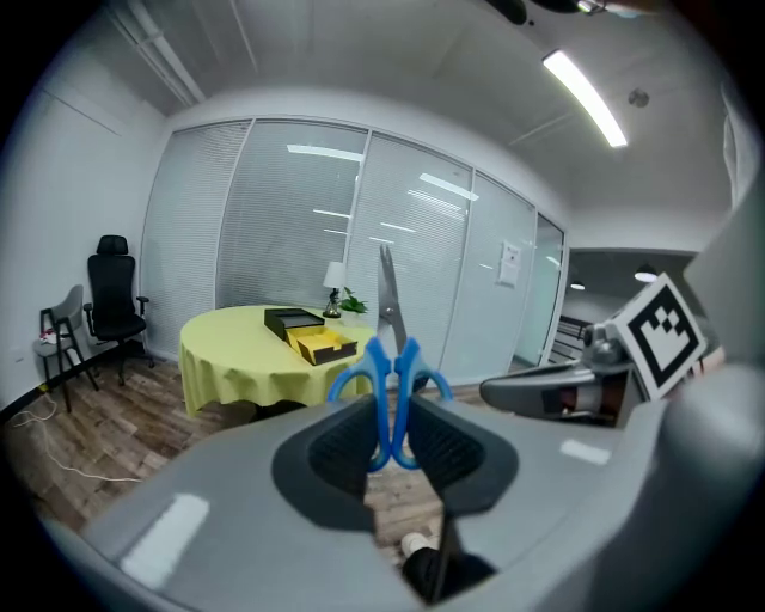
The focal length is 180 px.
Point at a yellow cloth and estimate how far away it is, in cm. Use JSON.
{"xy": [232, 357], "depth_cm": 45.6}
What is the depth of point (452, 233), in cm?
160.4
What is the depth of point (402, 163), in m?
1.38
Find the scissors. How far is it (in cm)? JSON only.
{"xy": [412, 371], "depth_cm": 10.7}
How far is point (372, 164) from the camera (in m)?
1.32
